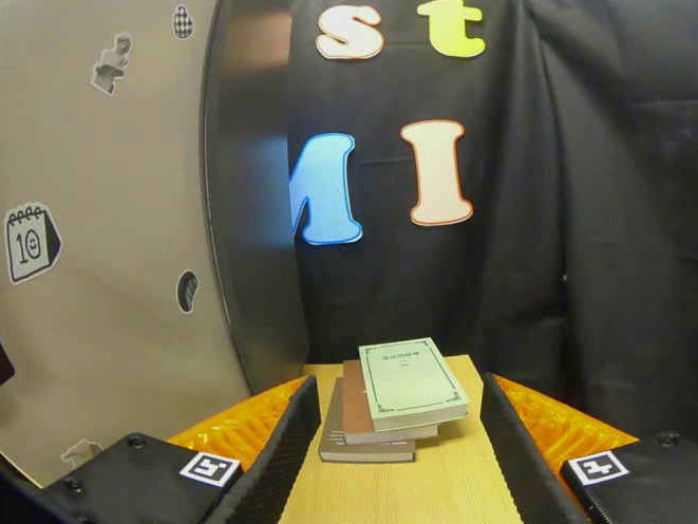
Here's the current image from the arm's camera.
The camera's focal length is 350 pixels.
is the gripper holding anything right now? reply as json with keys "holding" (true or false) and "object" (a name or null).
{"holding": false, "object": null}
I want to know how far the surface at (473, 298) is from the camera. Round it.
86 centimeters
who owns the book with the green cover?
i can't tell who owns it from the photo.
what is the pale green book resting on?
on top of other books
